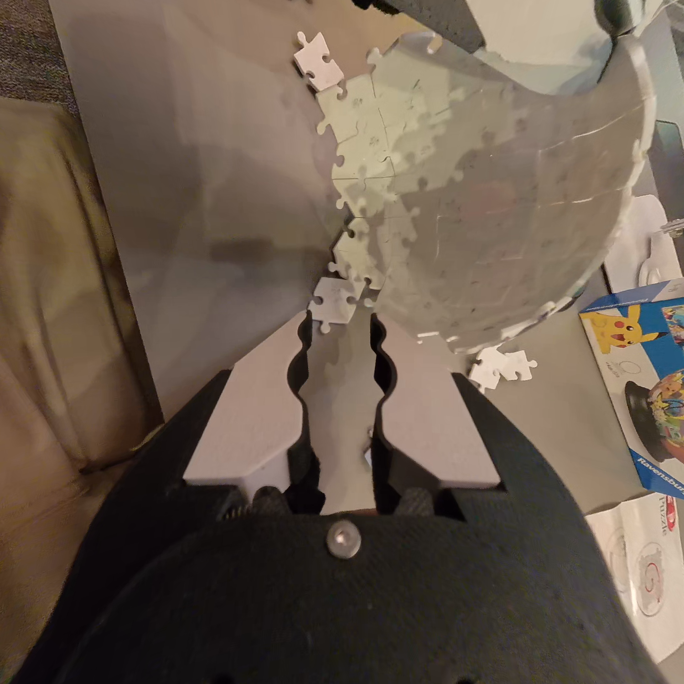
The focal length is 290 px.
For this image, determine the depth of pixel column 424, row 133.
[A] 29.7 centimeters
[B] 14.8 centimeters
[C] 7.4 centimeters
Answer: B
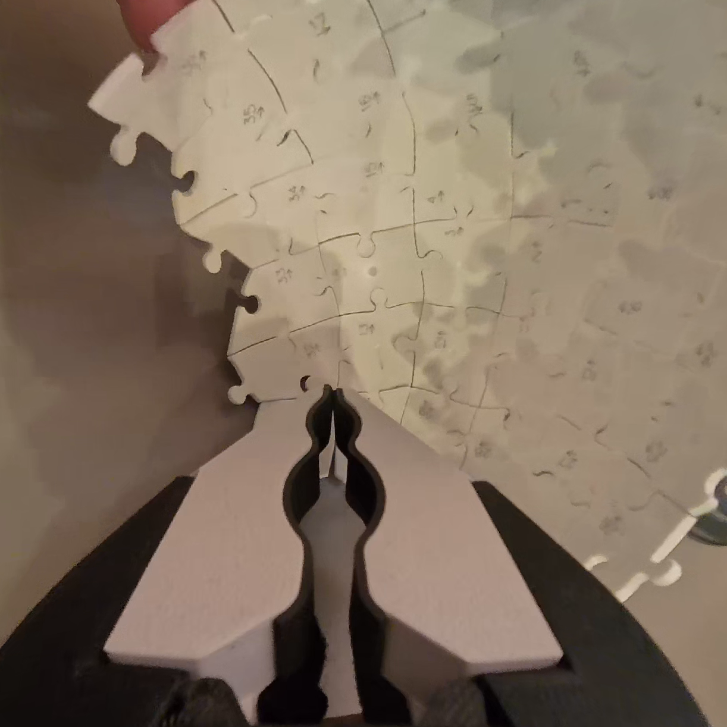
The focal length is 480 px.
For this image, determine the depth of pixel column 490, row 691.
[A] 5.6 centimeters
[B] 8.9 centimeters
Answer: A
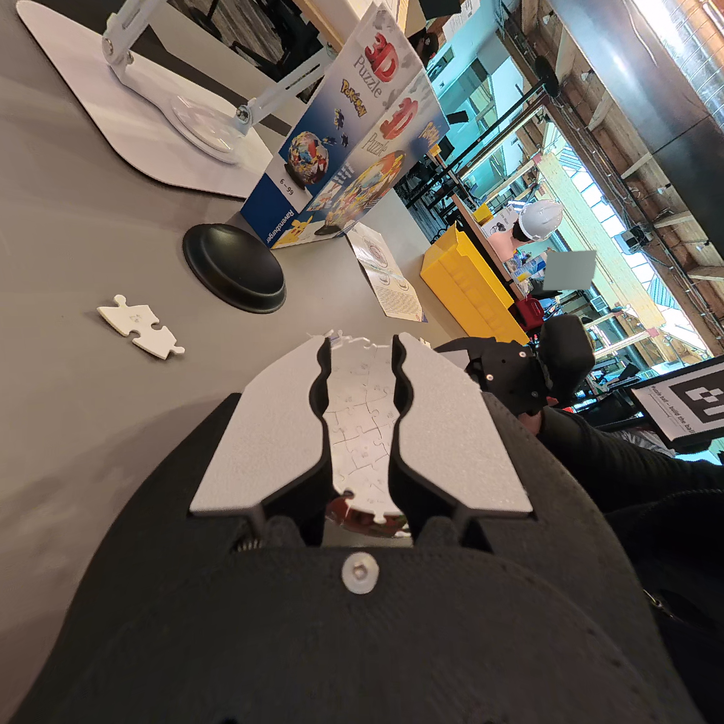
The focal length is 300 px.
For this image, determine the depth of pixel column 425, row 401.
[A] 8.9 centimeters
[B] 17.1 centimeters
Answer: A
